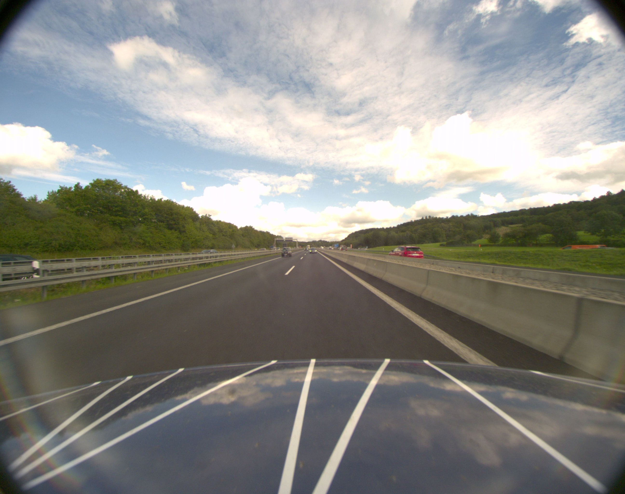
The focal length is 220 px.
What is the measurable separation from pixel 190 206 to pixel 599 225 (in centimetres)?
12388

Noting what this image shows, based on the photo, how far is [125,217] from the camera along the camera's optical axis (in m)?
42.8

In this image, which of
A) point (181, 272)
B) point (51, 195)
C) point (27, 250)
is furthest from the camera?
point (51, 195)

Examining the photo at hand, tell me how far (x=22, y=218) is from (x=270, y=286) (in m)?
38.9

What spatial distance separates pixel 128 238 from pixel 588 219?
123283 mm

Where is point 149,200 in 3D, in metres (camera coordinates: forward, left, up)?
(48.89, 36.60, 10.98)

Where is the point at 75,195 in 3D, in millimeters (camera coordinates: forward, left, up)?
(42911, 46495, 10492)

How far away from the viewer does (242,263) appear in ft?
80.7

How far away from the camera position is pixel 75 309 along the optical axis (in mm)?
6480

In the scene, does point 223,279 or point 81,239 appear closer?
point 223,279

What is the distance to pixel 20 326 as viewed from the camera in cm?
516

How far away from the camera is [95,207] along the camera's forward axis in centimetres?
4020

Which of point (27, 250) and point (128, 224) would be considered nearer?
point (27, 250)

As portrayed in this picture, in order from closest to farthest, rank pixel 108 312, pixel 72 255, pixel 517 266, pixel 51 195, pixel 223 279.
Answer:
pixel 108 312 < pixel 223 279 < pixel 517 266 < pixel 72 255 < pixel 51 195

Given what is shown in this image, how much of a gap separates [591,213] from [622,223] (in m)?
6.65

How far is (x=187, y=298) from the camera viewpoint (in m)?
7.64

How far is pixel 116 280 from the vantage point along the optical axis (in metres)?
11.2

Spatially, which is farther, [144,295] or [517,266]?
[517,266]

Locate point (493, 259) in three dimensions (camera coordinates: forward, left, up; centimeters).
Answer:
(2731, -2239, -122)

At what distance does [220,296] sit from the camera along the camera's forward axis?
313 inches

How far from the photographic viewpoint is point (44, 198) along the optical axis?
37.3 m

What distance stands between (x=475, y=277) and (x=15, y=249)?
42057 millimetres

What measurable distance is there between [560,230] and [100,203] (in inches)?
4800
